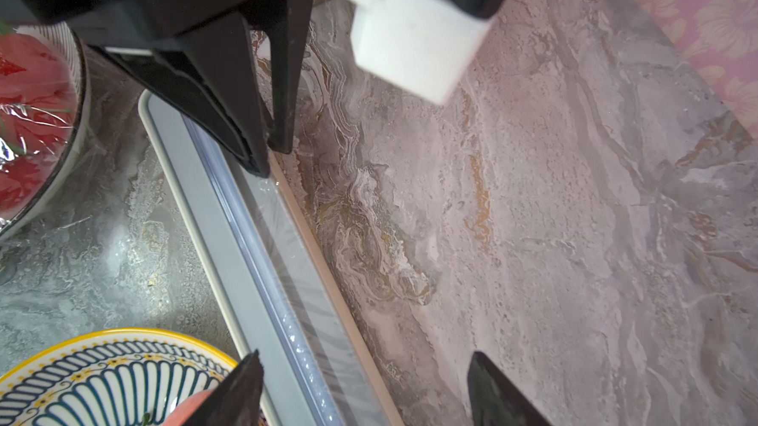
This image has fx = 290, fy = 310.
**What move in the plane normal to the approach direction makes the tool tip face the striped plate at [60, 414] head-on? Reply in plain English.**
You point straight at the striped plate after moving 18.1 centimeters to the left and 9.3 centimeters down.

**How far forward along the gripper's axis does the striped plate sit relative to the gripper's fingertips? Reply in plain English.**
Measured along the approach axis, the fingertips are short of the striped plate by 3.8 centimeters.

